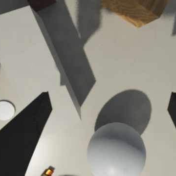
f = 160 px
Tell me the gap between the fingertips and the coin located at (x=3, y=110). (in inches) Approx. 5.2 in
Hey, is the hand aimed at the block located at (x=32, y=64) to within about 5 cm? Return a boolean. False
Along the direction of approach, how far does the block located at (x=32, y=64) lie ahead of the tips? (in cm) Approx. 2.7 cm
